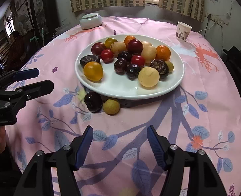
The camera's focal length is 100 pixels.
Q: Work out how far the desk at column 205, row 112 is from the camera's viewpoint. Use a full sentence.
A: Along the camera's viewing axis, the desk at column 205, row 112 is 6.1 inches out.
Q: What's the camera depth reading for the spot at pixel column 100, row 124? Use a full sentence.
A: The camera depth at the spot at pixel column 100, row 124 is 6.3 inches.
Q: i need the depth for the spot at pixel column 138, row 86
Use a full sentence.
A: The spot at pixel column 138, row 86 appears at a camera distance of 7.6 inches.
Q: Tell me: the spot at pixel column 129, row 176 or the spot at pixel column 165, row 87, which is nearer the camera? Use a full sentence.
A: In the depth comparison of the spot at pixel column 129, row 176 and the spot at pixel column 165, row 87, the closer one is the spot at pixel column 129, row 176.
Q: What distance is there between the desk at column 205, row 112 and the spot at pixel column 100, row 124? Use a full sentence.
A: The distance separating the desk at column 205, row 112 and the spot at pixel column 100, row 124 is roughly 8.2 inches.
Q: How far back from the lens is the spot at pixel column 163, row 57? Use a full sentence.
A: The camera depth at the spot at pixel column 163, row 57 is 8.2 inches.
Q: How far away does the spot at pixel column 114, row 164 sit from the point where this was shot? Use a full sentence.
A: From the lens, the spot at pixel column 114, row 164 is about 4.8 inches away.
